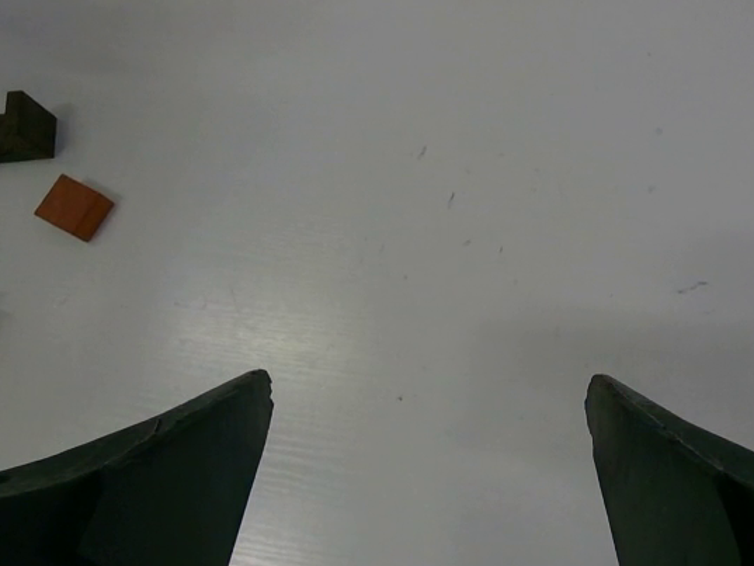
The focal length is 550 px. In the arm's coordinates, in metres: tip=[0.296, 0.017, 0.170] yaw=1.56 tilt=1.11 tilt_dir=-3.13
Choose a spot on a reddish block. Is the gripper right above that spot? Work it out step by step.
Reddish block: pixel (72, 207)
Going straight down, the gripper lands at: (451, 417)
Error right in the image ≈ -0.224 m
Error up in the image ≈ 0.121 m
Image right, in the arm's axes = (cos(yaw), sin(yaw)) = (cos(1.56), sin(1.56)) = (0.011, 1.000)
Image up, in the arm's axes = (-sin(yaw), cos(yaw)) = (-1.000, 0.011)
Move = error right × image right + error up × image up = -0.224 × (0.011, 1.000) + 0.121 × (-1.000, 0.011) = (-0.123, -0.223) m
Target = tip + move = (0.296, 0.017) + (-0.123, -0.223) = (0.173, -0.206) m
Distance to move = √((-0.123)² + (-0.223)²) = 0.255 m
Lined up (within 0.02 m)? 0.255 ≥ 0.02, so no
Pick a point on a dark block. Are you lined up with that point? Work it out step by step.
Dark block: pixel (18, 134)
Going straight down, the gripper lands at: (451, 417)
Error right in the image ≈ -0.256 m
Error up in the image ≈ 0.162 m
Image right, in the arm's axes = (cos(yaw), sin(yaw)) = (cos(1.56), sin(1.56)) = (0.011, 1.000)
Image up, in the arm's axes = (-sin(yaw), cos(yaw)) = (-1.000, 0.011)
Move = error right × image right + error up × image up = -0.256 × (0.011, 1.000) + 0.162 × (-1.000, 0.011) = (-0.165, -0.254) m
Target = tip + move = (0.296, 0.017) + (-0.165, -0.254) = (0.131, -0.237) m
Distance to move = √((-0.165)² + (-0.254)²) = 0.303 m
Lined up (within 0.02 m)? 0.303 ≥ 0.02, so no
